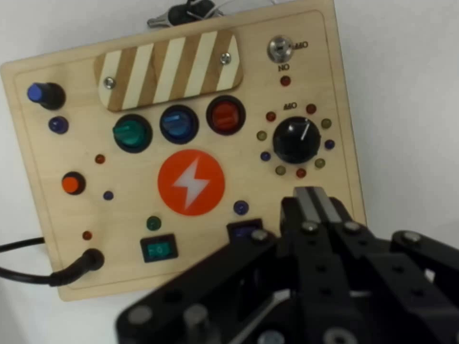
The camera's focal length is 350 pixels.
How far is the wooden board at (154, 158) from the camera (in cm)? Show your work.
Real size ≈ 19.5 cm
Endpoints: (31, 185), (350, 116)
Size in the image = √((350 - 31)² + (185 - 116)²) = 326 px
Distance from the camera = focal length × real size / size in the image = 350 × 19.5 / 326 = 20.9 cm
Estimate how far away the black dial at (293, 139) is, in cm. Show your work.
Real size ≈ 2.6 cm
Endpoints: (272, 139), (320, 139)
Size in the image = 320 - 272 = 48 px
Distance from the camera = focal length × real size / size in the image = 350 × 2.6 / 48 = 19.0 cm
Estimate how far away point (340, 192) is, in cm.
20.5
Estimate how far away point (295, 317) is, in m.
0.088
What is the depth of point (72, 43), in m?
0.231
